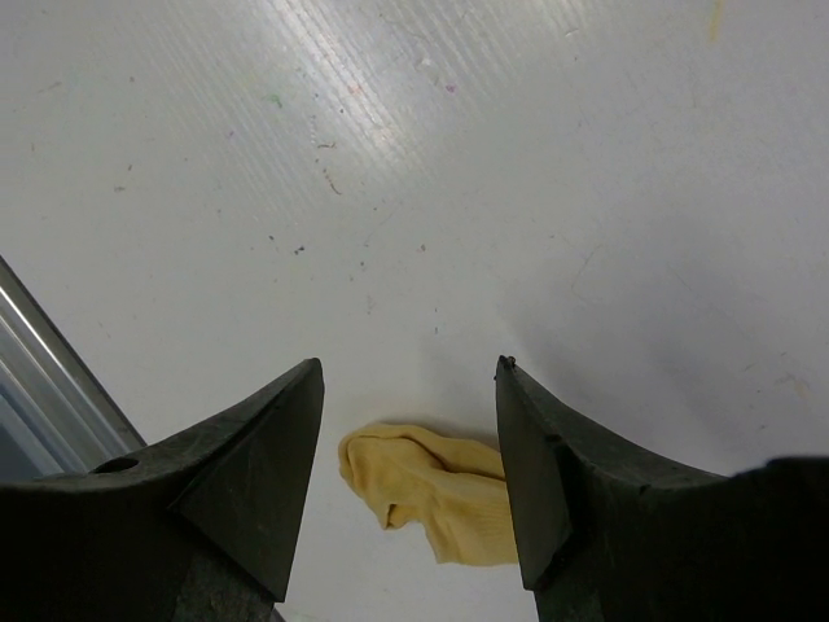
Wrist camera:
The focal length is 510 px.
How far forward must the end effector still travel before its fingertips draw even with the yellow cloth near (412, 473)?

Around 0.017 m forward.

